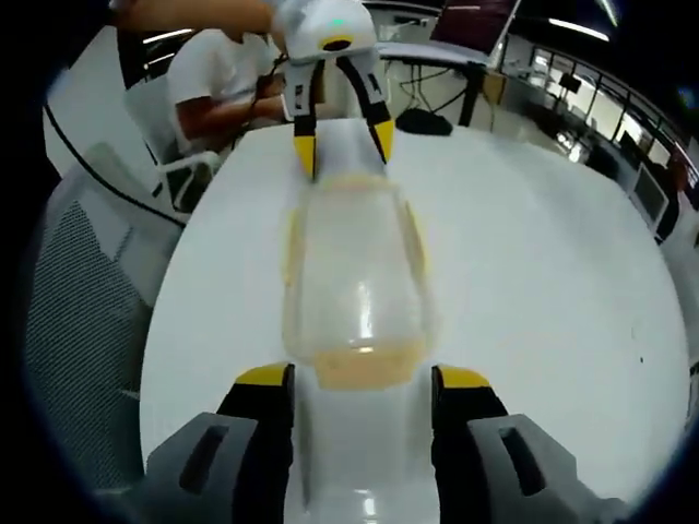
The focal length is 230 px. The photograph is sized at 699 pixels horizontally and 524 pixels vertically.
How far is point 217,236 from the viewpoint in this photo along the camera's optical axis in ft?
0.685

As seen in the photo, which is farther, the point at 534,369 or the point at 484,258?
the point at 484,258

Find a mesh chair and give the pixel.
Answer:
(87, 295)

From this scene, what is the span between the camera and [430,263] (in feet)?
0.617

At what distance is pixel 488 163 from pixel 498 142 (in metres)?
0.125

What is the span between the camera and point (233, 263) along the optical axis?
0.189 metres

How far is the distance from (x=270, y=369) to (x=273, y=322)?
68 mm

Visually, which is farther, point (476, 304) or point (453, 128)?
point (453, 128)

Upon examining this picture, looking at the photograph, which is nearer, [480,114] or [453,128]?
[453,128]

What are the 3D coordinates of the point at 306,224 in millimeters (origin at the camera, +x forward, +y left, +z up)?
(213, 50, 39)

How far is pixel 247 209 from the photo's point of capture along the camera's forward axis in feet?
0.753

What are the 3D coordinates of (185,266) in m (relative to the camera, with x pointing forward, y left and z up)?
(0.188, 0.177, -0.002)

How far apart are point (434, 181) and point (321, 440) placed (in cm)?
27.7

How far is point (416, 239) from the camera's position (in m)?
0.199

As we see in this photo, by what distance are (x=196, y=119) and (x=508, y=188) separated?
752 millimetres

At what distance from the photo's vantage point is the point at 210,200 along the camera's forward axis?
0.245 m

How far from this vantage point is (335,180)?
0.251 meters

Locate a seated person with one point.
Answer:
(218, 83)

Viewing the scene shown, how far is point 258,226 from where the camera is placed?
21.4 cm
